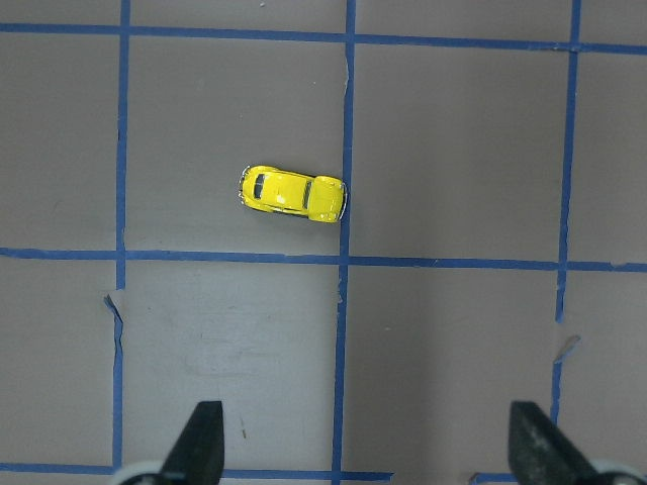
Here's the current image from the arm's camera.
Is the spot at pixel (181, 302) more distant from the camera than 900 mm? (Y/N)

N

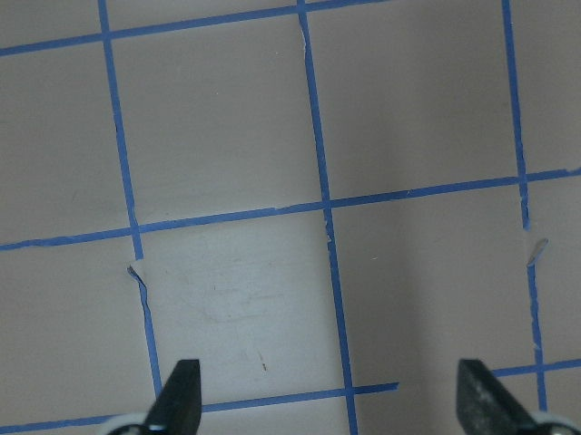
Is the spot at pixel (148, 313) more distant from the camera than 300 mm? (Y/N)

Y

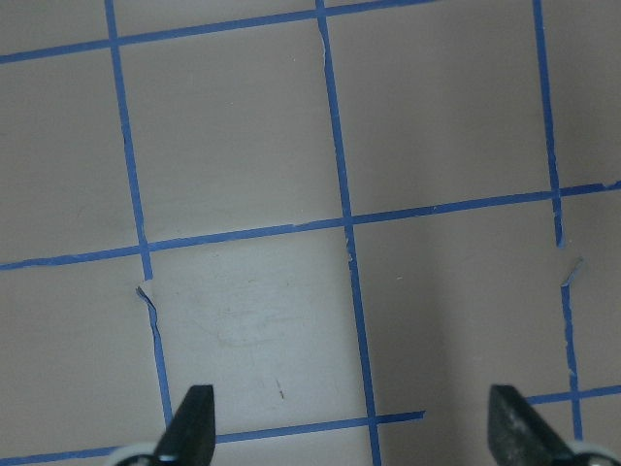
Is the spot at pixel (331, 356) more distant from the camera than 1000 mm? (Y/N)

N

